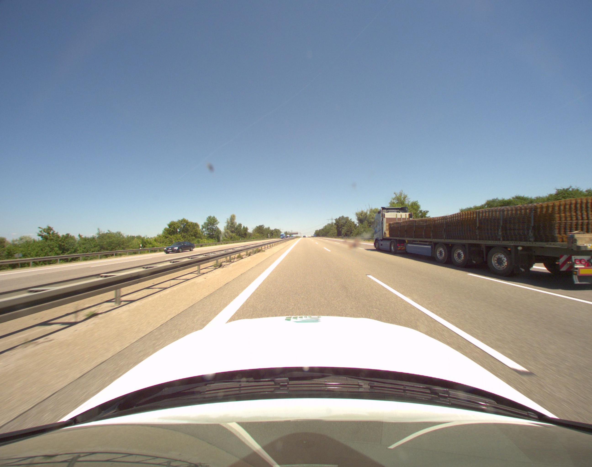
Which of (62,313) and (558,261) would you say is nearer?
(62,313)

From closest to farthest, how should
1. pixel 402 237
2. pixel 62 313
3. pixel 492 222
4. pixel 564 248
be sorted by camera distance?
pixel 62 313, pixel 564 248, pixel 492 222, pixel 402 237

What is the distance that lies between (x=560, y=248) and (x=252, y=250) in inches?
681

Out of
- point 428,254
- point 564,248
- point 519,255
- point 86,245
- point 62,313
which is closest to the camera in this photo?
point 62,313

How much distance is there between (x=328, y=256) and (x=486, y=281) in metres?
9.13

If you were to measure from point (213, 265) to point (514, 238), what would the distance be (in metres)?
12.4

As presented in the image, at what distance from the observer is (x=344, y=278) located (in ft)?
24.9

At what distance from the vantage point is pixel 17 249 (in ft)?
63.0

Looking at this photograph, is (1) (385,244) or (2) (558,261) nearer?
(2) (558,261)

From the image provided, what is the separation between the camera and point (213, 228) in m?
71.6

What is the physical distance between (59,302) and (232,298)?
291cm

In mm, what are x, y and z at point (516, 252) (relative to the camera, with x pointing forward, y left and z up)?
(7229, -7043, -648)

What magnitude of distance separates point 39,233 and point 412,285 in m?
33.0

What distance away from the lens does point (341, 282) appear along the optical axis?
6.92m

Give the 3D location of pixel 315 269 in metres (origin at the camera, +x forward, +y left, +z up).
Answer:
(9.62, -0.69, -1.59)

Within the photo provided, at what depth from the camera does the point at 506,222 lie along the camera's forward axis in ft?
25.1

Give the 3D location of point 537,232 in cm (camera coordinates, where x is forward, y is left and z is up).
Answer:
(663, -709, -2)

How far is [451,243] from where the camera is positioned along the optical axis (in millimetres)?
10415

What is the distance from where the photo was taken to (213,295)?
571 centimetres

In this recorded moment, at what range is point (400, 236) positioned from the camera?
52.8ft

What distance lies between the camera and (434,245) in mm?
12450

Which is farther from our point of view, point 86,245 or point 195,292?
point 86,245

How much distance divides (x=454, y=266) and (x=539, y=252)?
3.52 metres
